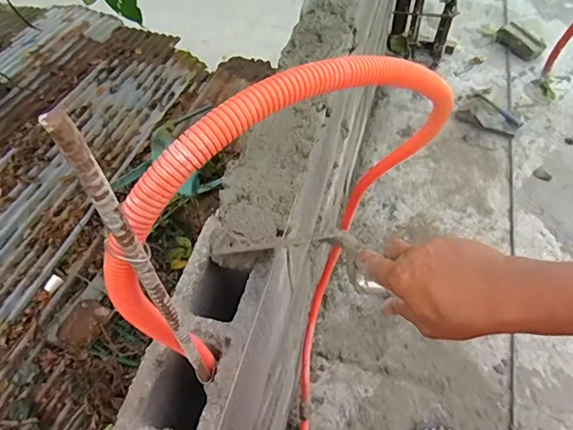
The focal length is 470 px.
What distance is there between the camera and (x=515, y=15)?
2500 millimetres

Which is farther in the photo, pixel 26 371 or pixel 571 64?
pixel 26 371

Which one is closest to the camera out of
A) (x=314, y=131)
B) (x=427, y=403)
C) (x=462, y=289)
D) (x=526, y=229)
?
(x=462, y=289)

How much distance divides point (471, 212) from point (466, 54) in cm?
94.8

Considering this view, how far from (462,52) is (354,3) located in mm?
1644

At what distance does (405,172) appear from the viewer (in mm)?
1798

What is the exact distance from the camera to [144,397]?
44.9 centimetres

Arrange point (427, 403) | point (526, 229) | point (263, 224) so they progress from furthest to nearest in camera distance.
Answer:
1. point (526, 229)
2. point (427, 403)
3. point (263, 224)

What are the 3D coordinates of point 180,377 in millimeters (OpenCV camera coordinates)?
(-110, 167, 482)

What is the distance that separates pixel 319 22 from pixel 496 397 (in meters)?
1.13

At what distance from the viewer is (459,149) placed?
188.4 cm

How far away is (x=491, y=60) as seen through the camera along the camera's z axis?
2.23 m

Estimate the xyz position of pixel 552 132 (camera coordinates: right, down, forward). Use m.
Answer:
(1.111, -0.344, 1.949)

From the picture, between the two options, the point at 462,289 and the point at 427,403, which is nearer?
the point at 462,289

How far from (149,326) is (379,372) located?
1.15 m

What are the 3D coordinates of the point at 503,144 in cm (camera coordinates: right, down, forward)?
(87.2, -28.4, 187.7)

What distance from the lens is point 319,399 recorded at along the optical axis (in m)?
1.33

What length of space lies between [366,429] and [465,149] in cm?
115.5

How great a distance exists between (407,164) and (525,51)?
95.5 cm

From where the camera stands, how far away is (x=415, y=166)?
6.000ft

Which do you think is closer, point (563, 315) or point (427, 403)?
point (563, 315)

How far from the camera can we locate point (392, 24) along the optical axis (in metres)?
2.10

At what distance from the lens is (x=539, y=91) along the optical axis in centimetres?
209.5
